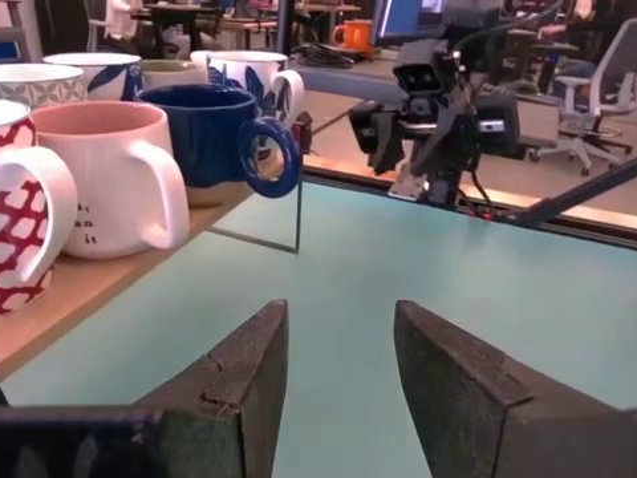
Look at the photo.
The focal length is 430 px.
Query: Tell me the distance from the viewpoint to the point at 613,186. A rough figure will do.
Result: 63 cm.
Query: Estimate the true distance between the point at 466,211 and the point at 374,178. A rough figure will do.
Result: 19 cm.
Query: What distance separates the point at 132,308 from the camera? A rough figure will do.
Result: 47 cm.
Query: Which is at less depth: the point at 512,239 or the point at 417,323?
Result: The point at 417,323.
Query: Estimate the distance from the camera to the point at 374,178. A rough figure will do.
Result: 83 cm.
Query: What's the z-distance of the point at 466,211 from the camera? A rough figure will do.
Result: 73 cm.
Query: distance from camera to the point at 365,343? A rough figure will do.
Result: 45 cm.
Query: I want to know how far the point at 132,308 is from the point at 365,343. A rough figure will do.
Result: 26 cm.
